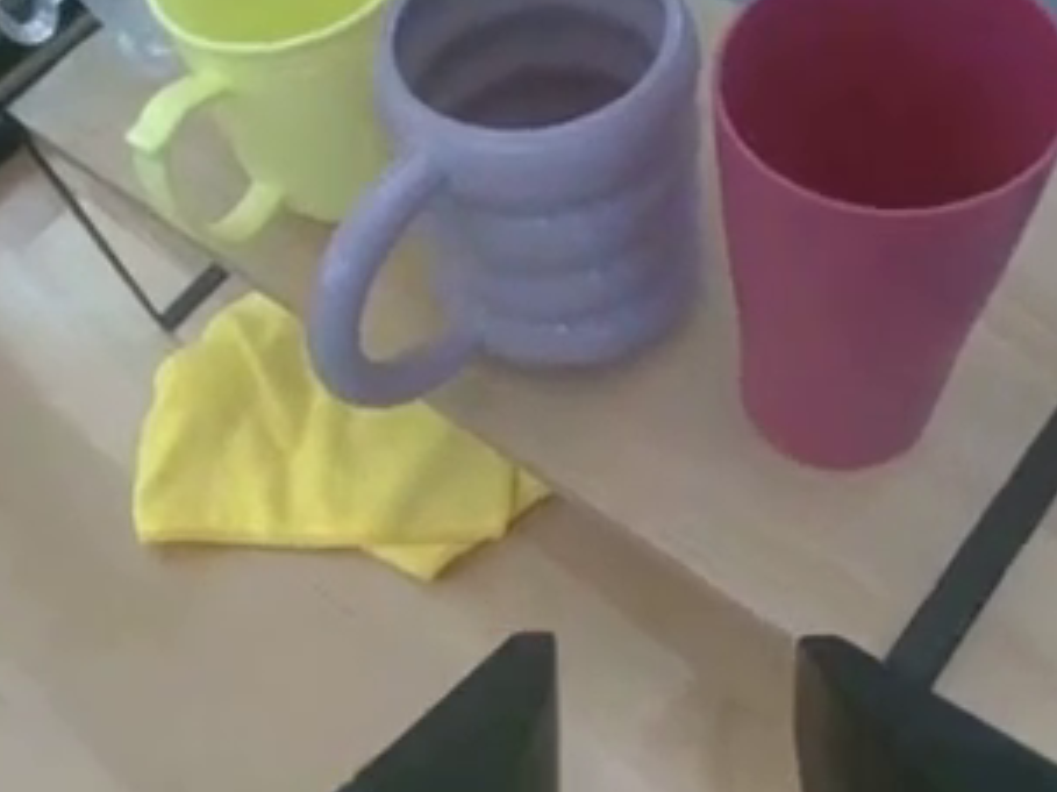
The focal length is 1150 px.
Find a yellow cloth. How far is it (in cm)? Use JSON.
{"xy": [273, 465], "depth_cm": 51.8}
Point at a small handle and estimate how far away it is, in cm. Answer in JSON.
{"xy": [375, 382], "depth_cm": 32.2}
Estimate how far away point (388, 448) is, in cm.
51.0
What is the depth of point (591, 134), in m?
0.278
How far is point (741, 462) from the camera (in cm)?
34.6
